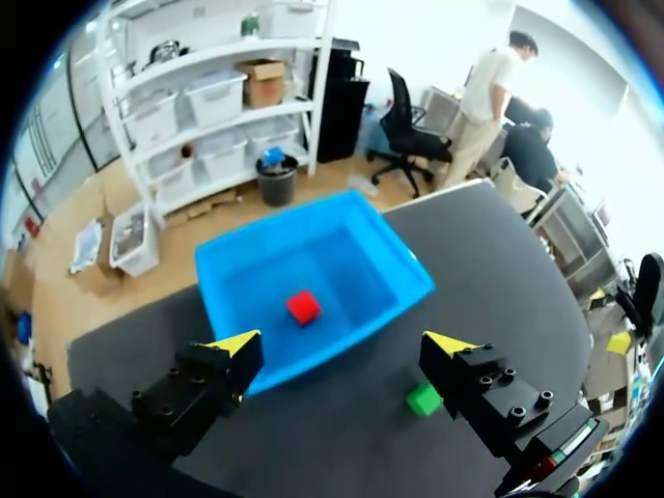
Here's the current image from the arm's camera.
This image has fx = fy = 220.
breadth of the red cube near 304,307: 33 millimetres
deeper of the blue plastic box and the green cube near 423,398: The blue plastic box
